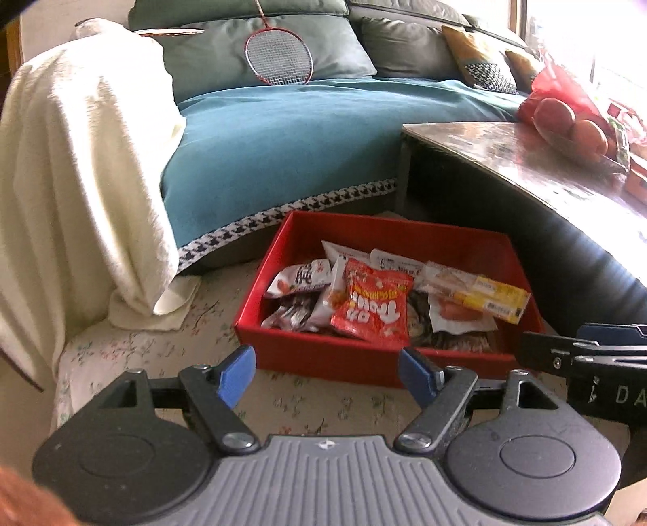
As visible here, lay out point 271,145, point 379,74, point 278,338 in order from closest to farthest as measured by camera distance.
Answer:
point 278,338, point 271,145, point 379,74

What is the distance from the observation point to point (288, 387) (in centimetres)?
27.8

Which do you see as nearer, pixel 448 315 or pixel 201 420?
pixel 201 420

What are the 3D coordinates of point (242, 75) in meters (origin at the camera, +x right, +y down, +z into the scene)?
(-0.230, -0.571, 0.672)

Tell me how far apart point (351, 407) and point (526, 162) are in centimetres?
40.4

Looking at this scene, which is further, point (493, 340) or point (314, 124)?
point (314, 124)

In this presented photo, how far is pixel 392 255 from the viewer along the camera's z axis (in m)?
0.381

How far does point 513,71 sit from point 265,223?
168.3 cm

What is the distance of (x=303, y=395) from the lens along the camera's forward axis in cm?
27.1

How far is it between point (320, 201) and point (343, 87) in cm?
48.0

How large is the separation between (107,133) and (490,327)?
0.426 meters

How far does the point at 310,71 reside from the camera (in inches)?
29.43

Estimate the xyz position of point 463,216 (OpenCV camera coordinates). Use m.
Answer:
(0.196, -0.093, 0.392)

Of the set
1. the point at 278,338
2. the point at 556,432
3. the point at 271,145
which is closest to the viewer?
the point at 556,432

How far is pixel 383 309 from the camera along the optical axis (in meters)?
0.293

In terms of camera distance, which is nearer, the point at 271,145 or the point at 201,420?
the point at 201,420

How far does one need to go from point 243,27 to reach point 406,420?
3.342 ft

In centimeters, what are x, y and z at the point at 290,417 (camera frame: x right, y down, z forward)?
(-3.2, 12.4, 25.5)

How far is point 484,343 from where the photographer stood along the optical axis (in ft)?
0.874

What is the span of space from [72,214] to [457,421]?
36.7cm

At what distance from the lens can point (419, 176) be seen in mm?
435

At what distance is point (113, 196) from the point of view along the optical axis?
0.836 ft

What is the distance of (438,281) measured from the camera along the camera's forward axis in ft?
0.996
